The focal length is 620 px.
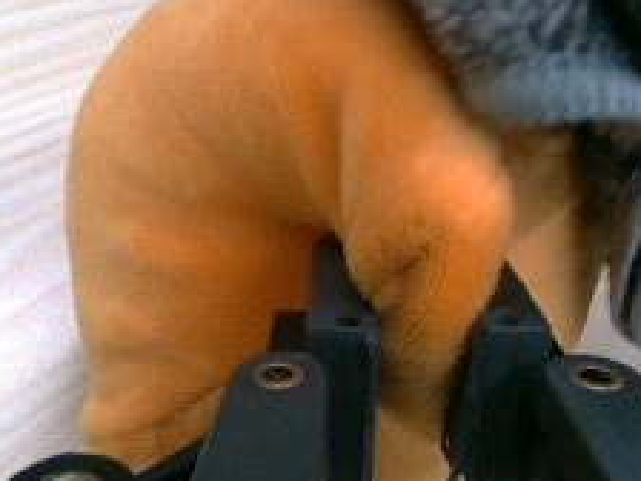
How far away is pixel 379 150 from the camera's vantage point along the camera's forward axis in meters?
0.076

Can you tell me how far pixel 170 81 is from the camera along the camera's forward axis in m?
0.091

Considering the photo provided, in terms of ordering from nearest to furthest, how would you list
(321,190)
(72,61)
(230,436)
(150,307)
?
(230,436) < (321,190) < (150,307) < (72,61)

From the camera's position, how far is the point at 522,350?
0.247ft

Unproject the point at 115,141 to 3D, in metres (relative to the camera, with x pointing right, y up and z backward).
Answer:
(-0.032, 0.015, -0.099)

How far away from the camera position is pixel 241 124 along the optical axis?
10.4 cm

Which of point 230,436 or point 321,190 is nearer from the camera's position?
point 230,436

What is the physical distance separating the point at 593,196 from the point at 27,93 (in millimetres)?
193

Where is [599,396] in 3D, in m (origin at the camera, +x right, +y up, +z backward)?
(0.030, -0.017, -0.066)

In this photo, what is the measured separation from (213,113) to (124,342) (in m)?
0.046

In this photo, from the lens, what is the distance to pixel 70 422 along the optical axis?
0.155 meters

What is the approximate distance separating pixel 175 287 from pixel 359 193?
0.041 meters

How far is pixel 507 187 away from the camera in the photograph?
7.7cm

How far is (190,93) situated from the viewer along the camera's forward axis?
0.093 metres

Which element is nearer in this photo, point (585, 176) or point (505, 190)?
point (505, 190)

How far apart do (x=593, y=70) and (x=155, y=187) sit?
6.6 cm

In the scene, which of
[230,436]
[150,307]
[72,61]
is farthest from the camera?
[72,61]

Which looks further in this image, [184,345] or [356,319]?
[184,345]

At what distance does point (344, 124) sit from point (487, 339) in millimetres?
37

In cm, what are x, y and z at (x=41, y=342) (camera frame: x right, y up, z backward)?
(-7.3, -2.7, -16.6)

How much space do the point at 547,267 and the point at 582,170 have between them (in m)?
0.019

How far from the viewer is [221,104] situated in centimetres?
10.3

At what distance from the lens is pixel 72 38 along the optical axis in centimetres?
24.6
